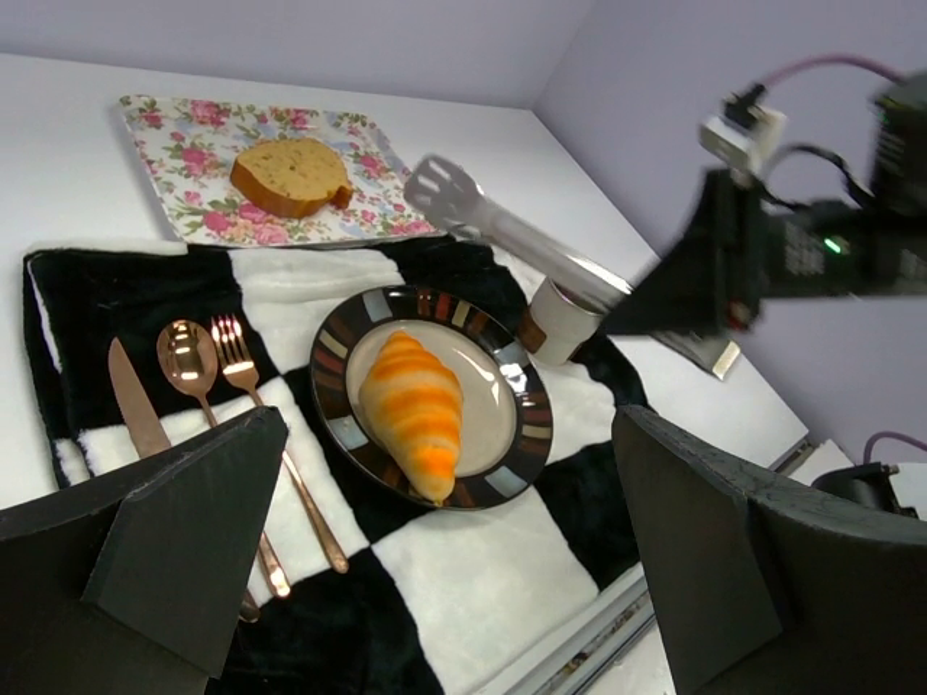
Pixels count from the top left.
direction to move the round tan slice at pixel (290, 177) to reach the dark-rimmed plate at pixel (529, 420), left or right: right
Which way the orange-golden croissant at pixel (413, 406) moves to reach the floral napkin at pixel (174, 203), left or right in the image: left.
In the image, the black-and-white checked placemat at pixel (507, 579) is, relative to the round tan slice at pixel (290, 177), on the right.
In this photo, the way the small cup at pixel (562, 316) must go, left or right, to reach the floral napkin at pixel (174, 203) is left.
Toward the small cup at pixel (562, 316), the black-and-white checked placemat at pixel (507, 579) must move in the image in this vertical direction: up.
Along the image's vertical axis, the floral napkin at pixel (174, 203) is displaced from the dark-rimmed plate at pixel (529, 420) in this direction: up.
